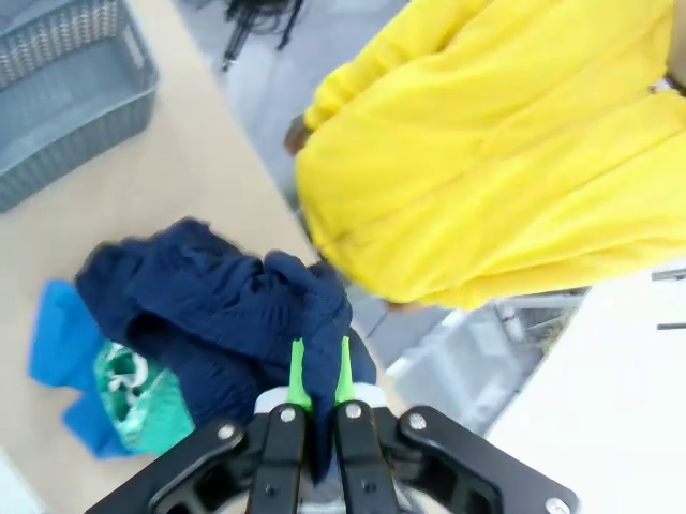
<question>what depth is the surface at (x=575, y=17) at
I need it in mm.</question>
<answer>I'd estimate 293 millimeters.</answer>
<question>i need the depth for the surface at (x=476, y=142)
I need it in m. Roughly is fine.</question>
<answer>Depth: 0.46 meters.</answer>
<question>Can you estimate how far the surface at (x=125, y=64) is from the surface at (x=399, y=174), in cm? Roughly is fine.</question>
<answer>Around 47 centimeters, point to point.</answer>
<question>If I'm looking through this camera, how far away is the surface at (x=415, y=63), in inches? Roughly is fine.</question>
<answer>The depth is 19 inches.</answer>
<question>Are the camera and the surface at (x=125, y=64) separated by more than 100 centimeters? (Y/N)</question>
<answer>N</answer>
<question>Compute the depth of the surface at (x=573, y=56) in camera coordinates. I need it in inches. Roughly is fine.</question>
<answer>Approximately 13 inches.</answer>
